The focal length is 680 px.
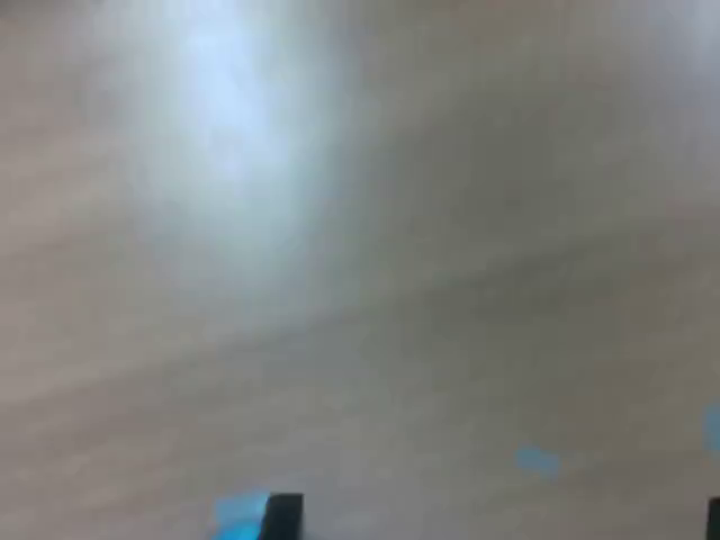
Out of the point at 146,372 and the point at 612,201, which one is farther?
the point at 146,372

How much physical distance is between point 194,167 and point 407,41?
0.13 metres

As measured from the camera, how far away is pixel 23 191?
14.86 inches

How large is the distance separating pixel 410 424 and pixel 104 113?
0.23 meters

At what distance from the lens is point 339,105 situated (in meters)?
0.36

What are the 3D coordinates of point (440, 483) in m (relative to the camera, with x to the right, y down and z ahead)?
(0.044, 0.115, 0.375)

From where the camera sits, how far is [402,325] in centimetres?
36.9

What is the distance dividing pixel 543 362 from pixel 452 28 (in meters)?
0.18

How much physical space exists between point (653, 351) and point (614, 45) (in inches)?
6.21

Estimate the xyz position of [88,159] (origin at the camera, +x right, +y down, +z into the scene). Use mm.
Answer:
(-146, -61, 373)

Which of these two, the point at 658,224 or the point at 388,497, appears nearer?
the point at 658,224

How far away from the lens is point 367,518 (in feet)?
1.25

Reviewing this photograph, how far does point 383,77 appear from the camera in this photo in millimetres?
359

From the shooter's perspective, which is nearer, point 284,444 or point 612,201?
point 612,201

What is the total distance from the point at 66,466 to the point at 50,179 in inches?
6.29

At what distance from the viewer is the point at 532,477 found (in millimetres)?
371

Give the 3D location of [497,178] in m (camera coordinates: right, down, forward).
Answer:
(0.073, -0.049, 0.360)

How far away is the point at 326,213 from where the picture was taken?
0.37 metres

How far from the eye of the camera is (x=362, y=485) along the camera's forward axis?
14.89 inches

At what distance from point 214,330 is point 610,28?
258 mm

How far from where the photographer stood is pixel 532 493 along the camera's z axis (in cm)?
37.2
